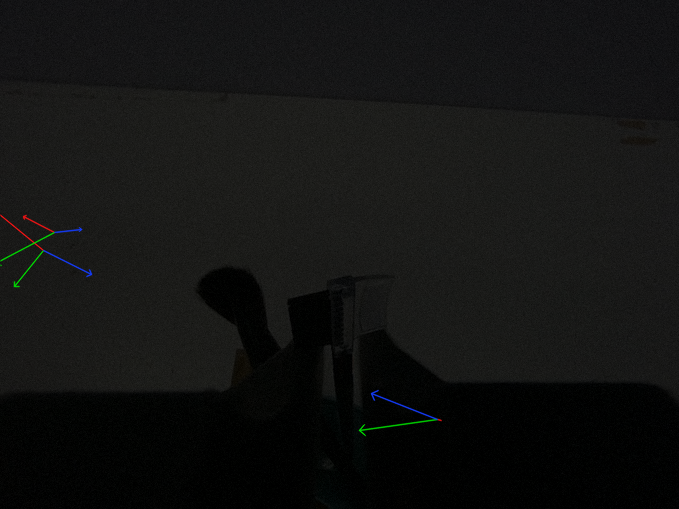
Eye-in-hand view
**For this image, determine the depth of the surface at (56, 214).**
roughly 38.3 cm

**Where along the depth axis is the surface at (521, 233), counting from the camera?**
roughly 34.9 cm

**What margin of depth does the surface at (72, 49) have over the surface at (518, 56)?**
roughly 5.5 cm

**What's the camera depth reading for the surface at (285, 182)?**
roughly 38.1 cm

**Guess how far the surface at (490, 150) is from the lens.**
roughly 38.1 cm

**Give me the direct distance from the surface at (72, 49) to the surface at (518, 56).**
roughly 41.3 cm

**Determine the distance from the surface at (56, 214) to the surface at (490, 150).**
roughly 40.5 cm

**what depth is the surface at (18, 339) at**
roughly 34.0 cm

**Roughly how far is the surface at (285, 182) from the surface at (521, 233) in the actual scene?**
roughly 21.0 cm

